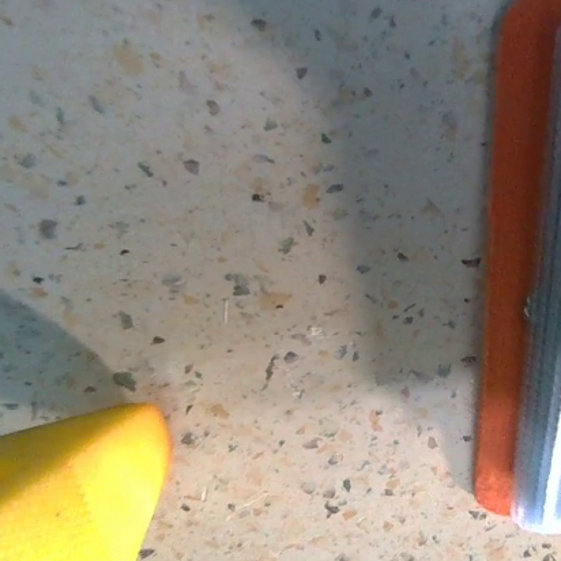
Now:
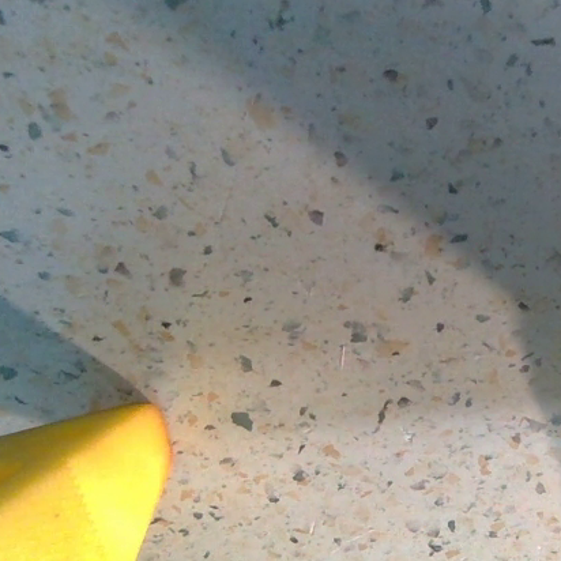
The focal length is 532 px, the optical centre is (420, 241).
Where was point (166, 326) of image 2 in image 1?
[38, 281]
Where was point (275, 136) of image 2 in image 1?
[145, 83]
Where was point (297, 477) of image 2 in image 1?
[186, 440]
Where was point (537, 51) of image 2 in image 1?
[399, 4]
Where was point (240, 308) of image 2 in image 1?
[117, 261]
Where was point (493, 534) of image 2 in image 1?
[389, 492]
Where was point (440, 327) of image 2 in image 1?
[322, 279]
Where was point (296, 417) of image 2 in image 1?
[181, 376]
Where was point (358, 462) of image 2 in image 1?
[248, 421]
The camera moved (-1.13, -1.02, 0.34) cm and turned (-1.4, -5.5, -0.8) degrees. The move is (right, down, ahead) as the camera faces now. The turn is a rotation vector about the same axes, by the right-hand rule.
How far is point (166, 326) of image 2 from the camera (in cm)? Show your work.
Match in image 1: (38, 281)
Lens distortion: too large to triangulate
Estimated depth ≈ 8.6 cm
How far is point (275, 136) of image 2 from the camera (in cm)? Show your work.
Match in image 1: (145, 83)
Lens distortion: small
With the camera's turn undone = (145, 83) rotated by (1.4, 5.5, 0.8) degrees = (207, 73)
Disparity in x = 207 - 275 = -68 px
Pixels from centre = 207 - 420 = -213 px
Depth = (focal length * move right - pixels from centre * move ahead) / disparity = (532 * (-1.13) - (-213) * 0.34) / (-68) = (-601.16 - (-72.42)) / (-68) = -528.74 / (-68) = 7.8 cm
